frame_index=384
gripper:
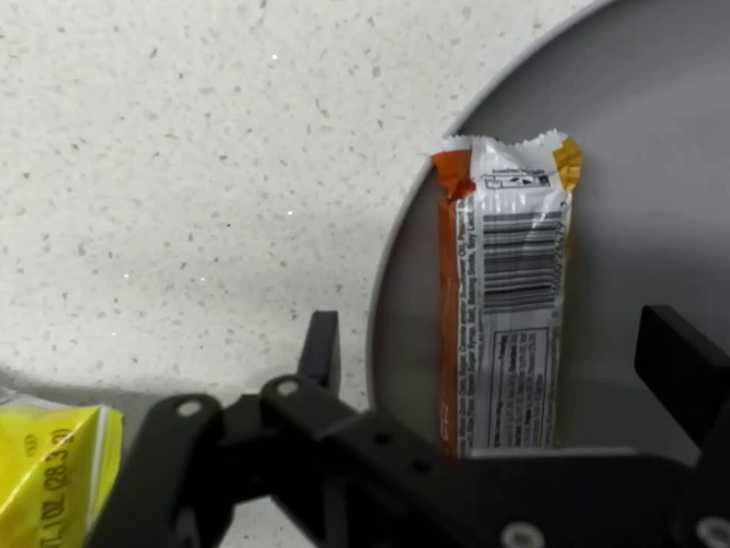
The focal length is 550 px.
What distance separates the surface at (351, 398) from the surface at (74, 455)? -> Approximately 9.6 centimetres.
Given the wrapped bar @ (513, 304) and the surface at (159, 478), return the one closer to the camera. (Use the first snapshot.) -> I'd say the surface at (159, 478).
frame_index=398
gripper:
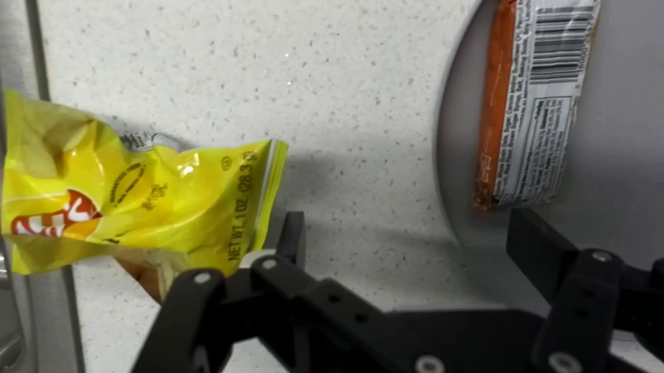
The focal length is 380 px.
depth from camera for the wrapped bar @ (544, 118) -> It's roughly 17.7 centimetres from the lens.
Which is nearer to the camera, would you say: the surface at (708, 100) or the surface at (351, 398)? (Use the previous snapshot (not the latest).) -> Closer: the surface at (708, 100)
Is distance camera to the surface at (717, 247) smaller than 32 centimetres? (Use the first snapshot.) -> yes
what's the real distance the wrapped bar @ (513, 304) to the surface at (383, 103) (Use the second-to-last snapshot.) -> About 7.9 centimetres, straight-line.
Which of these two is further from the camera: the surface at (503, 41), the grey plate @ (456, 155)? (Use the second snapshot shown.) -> That's the grey plate @ (456, 155).
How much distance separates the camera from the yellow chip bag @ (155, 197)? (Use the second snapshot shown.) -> 19.3 centimetres, roughly.
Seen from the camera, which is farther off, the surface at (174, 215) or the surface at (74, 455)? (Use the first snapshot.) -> My answer is the surface at (174, 215).
